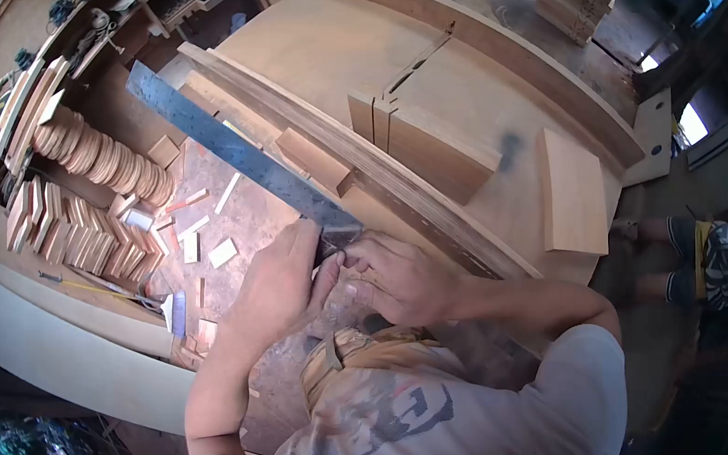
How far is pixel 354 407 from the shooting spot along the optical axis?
29.3cm

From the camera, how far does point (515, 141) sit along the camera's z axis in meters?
0.566

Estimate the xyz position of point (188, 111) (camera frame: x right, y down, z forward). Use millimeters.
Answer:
(-135, -87, 174)

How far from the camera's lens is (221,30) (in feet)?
5.107

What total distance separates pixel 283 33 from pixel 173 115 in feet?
2.293

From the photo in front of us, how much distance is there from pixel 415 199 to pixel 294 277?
254 millimetres

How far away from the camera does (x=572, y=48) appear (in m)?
0.767

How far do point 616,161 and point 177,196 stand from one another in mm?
2155

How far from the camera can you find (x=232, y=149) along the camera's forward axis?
20.2 centimetres

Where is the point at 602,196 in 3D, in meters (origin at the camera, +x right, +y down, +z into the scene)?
(0.560, -0.068, 0.490)

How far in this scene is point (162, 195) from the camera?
4.904 feet

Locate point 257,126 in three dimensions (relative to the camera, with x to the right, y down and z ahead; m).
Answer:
(-0.247, -0.230, 0.595)

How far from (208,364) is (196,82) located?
75.5 centimetres

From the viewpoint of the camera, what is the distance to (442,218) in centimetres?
42.2

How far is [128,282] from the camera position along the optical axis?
130.7 cm

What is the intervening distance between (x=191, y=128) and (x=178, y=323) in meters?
1.654

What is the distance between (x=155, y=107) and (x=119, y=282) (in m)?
1.750

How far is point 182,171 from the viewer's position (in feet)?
5.086
